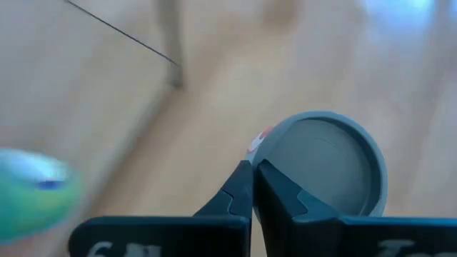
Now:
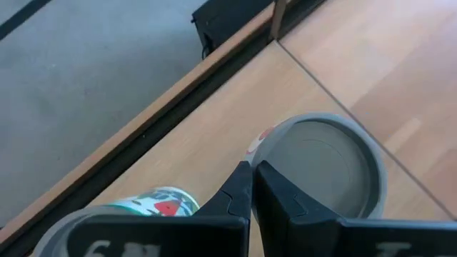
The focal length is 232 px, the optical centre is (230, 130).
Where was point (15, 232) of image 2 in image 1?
out of view
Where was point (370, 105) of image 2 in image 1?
[123, 11]
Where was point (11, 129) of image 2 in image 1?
out of view
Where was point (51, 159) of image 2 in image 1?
out of view
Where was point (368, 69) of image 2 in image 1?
out of view
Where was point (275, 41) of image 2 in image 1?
out of view
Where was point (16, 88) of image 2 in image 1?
out of view
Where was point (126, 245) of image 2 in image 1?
on the gripper
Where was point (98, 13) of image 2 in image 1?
out of view
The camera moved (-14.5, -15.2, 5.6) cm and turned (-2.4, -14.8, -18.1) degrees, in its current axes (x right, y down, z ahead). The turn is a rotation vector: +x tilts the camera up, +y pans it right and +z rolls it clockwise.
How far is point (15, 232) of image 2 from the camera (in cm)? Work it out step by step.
In image 1: out of view, so can't triangulate
Depth by eye ~ 20.1 cm
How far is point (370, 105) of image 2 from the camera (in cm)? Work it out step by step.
In image 1: (123, 11)
Lens distortion: small
With the camera's turn undone = (123, 11) rotated by (2.4, 14.8, 18.1) degrees = (228, -11)
Disparity in x = 228 - 370 = -142 px
Pixels from centre = 228 - 230 = -2 px
Depth = (focal length * move right - pixels from centre * move ahead) / disparity = (232 * (-14.5) - (-2) * 5.6) / (-142) = (-3364 - (-11.2)) / (-142) = -3352.8 / (-142) = 23.6 cm
